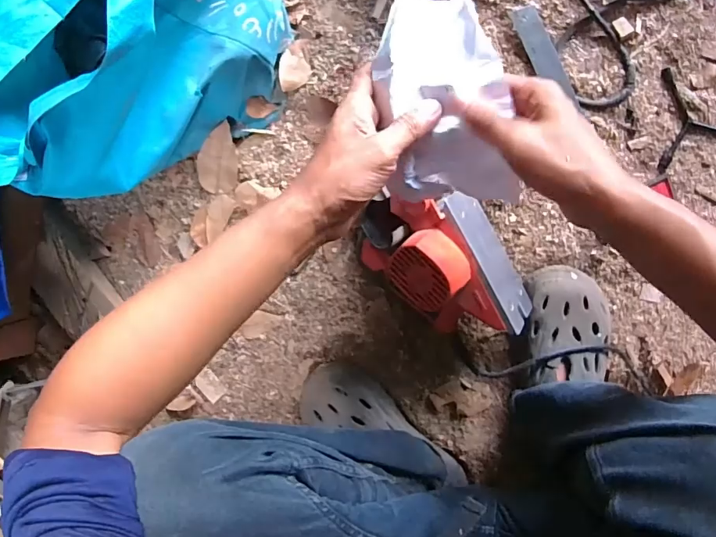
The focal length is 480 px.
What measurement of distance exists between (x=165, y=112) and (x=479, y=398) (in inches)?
21.10

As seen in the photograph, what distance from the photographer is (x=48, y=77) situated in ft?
1.84

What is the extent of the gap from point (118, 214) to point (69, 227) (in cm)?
9.1

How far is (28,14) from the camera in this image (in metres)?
0.36

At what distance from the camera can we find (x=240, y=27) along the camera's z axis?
48.3cm

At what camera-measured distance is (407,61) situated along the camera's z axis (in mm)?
342

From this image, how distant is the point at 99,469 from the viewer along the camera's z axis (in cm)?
23.3

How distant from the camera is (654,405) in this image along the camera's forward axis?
29.5cm

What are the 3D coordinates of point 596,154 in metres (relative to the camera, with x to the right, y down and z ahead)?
(0.152, -0.068, 0.273)

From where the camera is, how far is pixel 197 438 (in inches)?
11.78

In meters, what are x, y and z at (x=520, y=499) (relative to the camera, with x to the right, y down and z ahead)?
(0.175, 0.262, 0.470)

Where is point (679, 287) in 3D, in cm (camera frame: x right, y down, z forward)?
(21.7, 2.1, 27.6)

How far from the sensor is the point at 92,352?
0.28 metres

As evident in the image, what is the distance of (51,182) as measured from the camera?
0.40 m

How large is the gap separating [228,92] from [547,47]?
1.305ft
